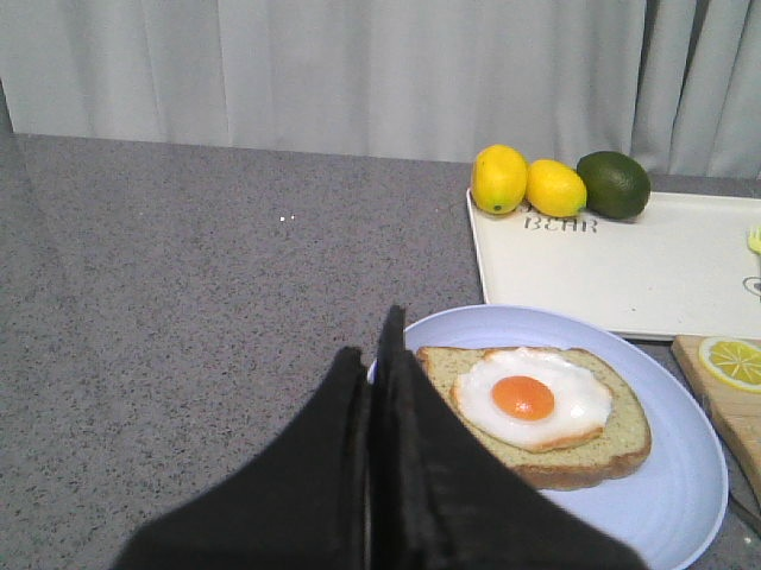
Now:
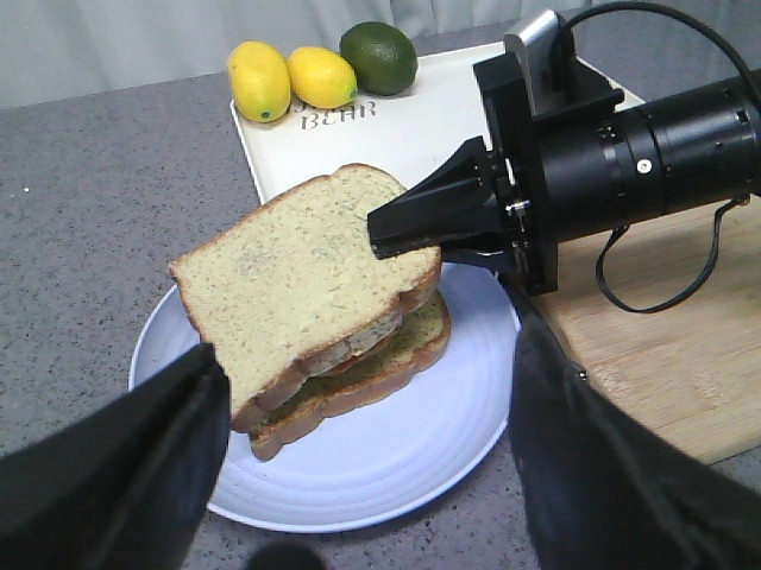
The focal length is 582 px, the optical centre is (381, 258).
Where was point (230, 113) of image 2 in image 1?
[463, 198]
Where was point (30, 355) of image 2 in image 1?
[277, 347]
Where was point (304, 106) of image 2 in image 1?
[530, 208]
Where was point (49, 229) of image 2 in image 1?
[305, 253]
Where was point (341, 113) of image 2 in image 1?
[563, 223]
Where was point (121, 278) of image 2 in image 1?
[355, 309]
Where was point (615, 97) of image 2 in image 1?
out of view
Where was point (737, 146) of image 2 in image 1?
out of view
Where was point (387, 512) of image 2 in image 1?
out of view
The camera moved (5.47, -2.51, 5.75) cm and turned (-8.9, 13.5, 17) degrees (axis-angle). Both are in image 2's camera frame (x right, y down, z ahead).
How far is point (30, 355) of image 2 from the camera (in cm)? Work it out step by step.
In image 1: (277, 347)
Lens distortion: small
Without the rotation = (277, 347) rotated by (8.9, -13.5, -17) degrees = (151, 309)
Disparity in x = 151 - 30 = 121 px
Pixels from centre = 151 - 381 = -230 px
Depth = (focal length × move right - pixels from centre × move ahead) / disparity = (582 × 5.47 - (-230) × 5.75) / 121 = (3183.54 - (-1322.5)) / 121 = 4506.04 / 121 = 37.2 cm
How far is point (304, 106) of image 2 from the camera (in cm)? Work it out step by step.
In image 1: (530, 208)
Lens distortion: small
Without the rotation = (530, 208) rotated by (8.9, -13.5, -17) degrees = (359, 97)
Disparity in x = 359 - 304 = 55 px
Pixels from centre = 359 - 381 = -22 px
Depth = (focal length × move right - pixels from centre × move ahead) / disparity = (582 × 5.47 - (-22) × 5.75) / 55 = (3183.54 - (-126.5)) / 55 = 3310.04 / 55 = 60.2 cm
